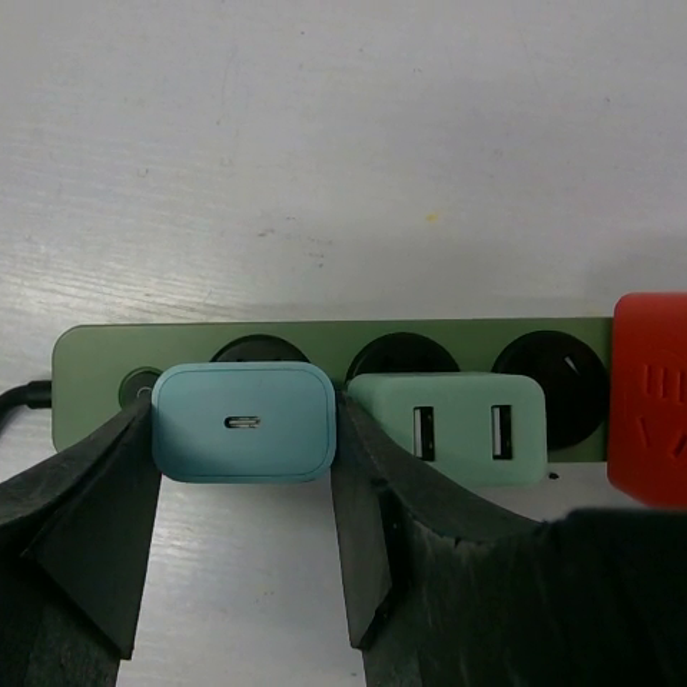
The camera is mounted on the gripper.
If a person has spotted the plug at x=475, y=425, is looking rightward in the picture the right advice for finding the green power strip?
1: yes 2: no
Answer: 2: no
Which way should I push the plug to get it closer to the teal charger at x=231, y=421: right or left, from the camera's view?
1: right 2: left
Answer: 2: left
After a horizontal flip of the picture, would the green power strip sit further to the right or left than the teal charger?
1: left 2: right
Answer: 2: right
